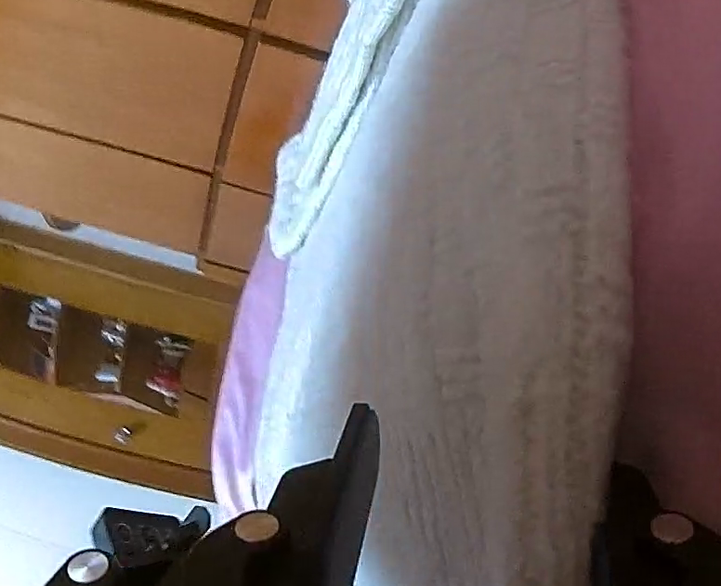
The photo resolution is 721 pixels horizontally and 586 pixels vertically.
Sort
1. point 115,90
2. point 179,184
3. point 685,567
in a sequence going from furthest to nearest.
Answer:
point 179,184 > point 115,90 > point 685,567

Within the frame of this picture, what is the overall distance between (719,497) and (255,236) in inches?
48.40

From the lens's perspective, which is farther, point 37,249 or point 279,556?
point 37,249

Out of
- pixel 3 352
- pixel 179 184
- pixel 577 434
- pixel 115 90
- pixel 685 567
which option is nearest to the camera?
pixel 685 567

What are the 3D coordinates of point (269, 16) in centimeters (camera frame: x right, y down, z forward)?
(-13.6, -37.6, 71.7)

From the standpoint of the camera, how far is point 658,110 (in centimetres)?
9.9

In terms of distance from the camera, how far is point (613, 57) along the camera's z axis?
0.109 m

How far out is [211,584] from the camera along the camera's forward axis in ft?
0.230

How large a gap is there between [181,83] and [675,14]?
2.859 feet

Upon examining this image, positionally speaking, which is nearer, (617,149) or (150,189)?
(617,149)

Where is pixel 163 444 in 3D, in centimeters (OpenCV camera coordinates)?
(-89.3, 66.6, 239.4)

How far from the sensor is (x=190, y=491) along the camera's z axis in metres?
2.307

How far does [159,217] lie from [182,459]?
1514 mm

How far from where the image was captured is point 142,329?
8.638 ft

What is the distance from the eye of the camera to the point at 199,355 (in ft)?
8.918

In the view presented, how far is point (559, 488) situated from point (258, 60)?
0.823m

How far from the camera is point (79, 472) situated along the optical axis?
2199 millimetres

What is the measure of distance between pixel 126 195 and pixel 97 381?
1.621m

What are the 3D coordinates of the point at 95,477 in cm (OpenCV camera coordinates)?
(-118.1, 79.1, 221.7)

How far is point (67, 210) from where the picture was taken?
1237 mm

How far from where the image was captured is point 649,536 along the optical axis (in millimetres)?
73

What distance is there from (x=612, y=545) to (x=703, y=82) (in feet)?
0.277

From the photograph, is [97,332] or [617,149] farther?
[97,332]
